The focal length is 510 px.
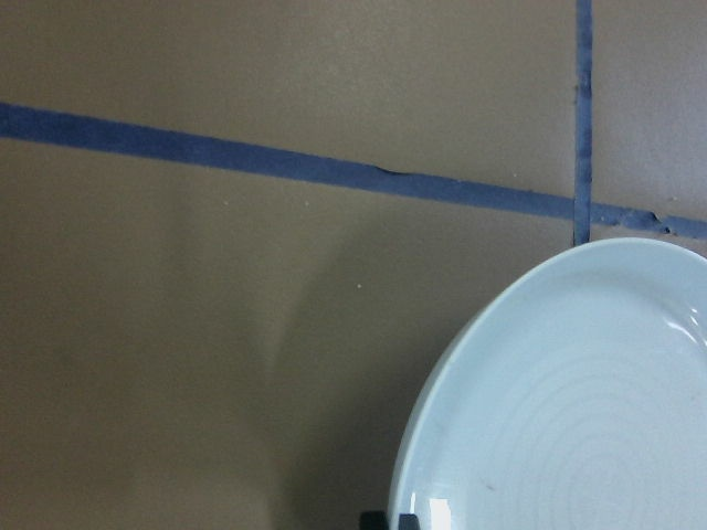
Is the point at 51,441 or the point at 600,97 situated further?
the point at 600,97

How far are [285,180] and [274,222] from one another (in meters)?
0.015

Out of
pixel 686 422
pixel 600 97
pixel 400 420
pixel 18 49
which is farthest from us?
pixel 600 97

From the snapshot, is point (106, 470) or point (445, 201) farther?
point (445, 201)

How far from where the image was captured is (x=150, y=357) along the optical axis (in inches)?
6.11

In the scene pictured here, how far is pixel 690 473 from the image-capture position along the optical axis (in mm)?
212

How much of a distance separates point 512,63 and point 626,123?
2.77 inches

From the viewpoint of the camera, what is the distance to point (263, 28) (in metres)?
0.173

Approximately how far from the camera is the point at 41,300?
14.4 cm

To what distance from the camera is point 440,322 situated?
7.75 inches

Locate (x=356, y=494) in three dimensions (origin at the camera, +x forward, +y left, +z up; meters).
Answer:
(0.181, -0.001, -0.080)

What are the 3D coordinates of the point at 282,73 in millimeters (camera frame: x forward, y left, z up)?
(175, 24, 66)

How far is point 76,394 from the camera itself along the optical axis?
147 millimetres

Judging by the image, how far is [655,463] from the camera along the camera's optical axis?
0.206 metres

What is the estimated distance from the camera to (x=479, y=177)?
0.679 ft

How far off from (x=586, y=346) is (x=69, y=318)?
0.575 ft

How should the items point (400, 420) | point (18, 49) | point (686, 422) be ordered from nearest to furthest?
point (18, 49), point (400, 420), point (686, 422)

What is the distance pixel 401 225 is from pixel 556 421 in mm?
92

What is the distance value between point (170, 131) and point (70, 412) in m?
0.088

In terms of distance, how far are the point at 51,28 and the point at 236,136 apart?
0.194 ft

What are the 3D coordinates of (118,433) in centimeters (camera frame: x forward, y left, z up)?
(15.1, 6.9, -4.9)

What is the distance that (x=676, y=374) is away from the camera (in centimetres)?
21.0

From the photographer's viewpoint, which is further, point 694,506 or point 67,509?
point 694,506
